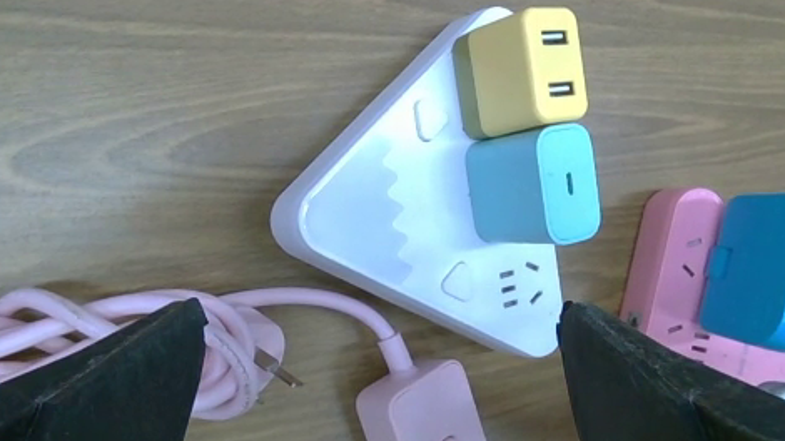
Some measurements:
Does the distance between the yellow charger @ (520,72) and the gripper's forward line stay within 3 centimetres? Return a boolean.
False
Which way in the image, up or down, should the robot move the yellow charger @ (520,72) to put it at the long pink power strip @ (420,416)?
Down.
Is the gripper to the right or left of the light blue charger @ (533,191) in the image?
Left.
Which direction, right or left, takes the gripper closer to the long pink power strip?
Right.
